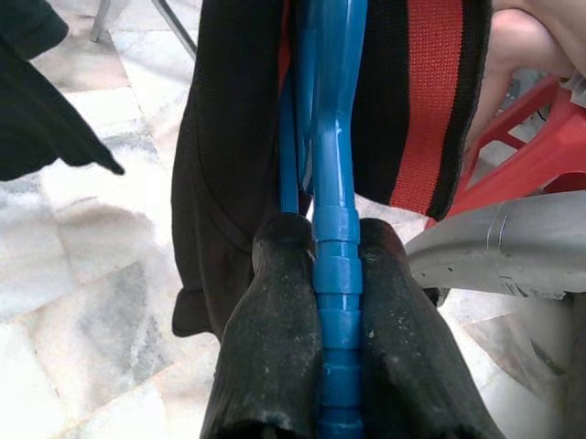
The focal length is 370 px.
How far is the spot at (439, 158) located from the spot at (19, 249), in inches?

37.0 in.

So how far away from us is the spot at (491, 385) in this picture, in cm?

85.8 cm.

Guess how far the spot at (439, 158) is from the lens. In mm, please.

109 mm.

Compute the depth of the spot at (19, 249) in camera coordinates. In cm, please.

79.8 cm.

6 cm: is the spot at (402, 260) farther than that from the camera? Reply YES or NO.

YES.

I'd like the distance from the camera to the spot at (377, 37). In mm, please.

98 mm.

